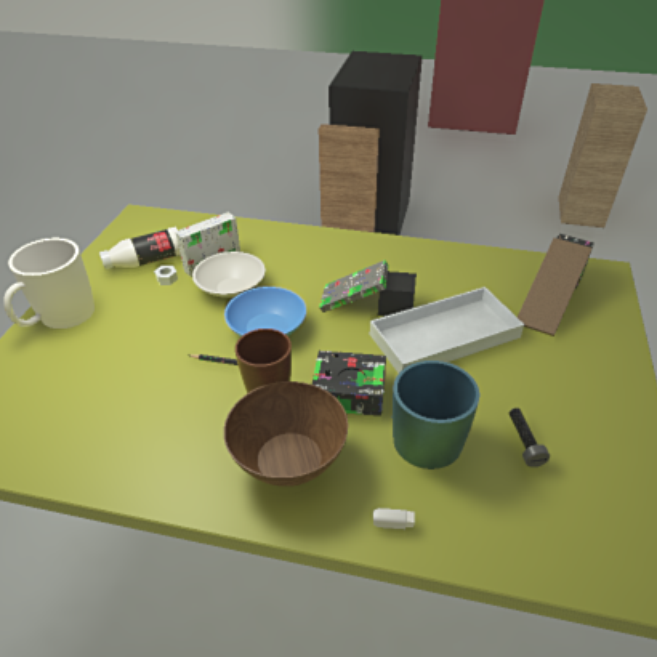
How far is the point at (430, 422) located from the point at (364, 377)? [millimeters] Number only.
157
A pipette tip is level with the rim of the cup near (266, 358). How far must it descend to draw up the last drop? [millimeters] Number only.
91
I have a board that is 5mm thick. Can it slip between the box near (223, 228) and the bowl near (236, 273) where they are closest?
Yes
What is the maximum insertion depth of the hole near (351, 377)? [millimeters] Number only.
4
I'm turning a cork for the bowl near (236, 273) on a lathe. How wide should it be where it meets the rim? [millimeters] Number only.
109
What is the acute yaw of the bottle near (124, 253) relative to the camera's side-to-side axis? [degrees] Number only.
27
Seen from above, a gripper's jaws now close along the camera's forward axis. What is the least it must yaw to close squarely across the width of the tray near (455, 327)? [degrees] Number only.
24
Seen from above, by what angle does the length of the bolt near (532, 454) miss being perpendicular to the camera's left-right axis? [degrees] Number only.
7
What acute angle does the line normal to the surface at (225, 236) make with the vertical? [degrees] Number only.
90
